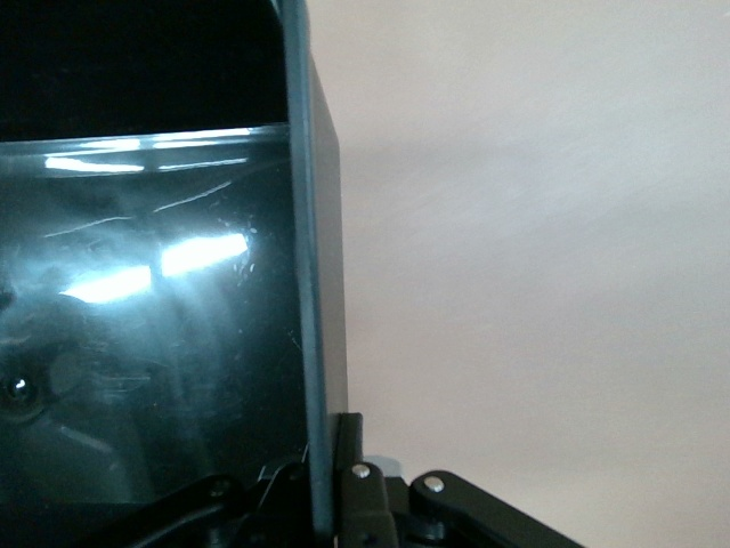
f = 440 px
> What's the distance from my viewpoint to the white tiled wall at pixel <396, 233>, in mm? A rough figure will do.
Not in view.
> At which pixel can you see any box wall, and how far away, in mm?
<310, 287>, 99 millimeters
